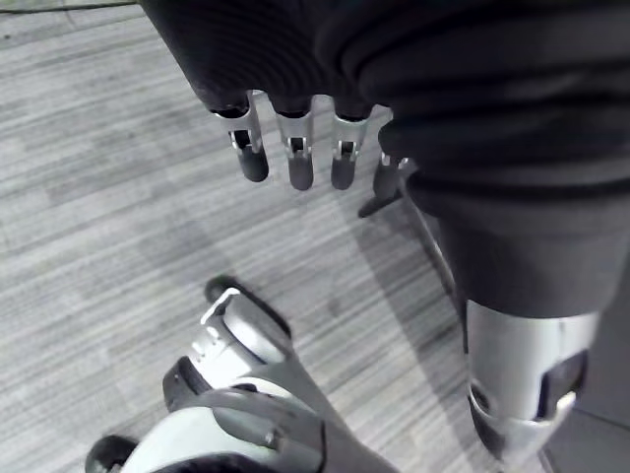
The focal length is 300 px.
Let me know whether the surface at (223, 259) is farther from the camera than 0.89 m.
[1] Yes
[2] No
2
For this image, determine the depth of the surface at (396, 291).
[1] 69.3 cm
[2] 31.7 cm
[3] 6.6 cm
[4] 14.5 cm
1
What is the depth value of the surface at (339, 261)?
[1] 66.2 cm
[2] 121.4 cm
1
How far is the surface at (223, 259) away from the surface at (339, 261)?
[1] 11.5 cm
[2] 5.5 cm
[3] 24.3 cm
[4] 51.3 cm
3
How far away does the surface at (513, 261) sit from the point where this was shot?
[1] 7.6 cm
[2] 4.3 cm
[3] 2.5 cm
1
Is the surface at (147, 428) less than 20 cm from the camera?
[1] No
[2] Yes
1
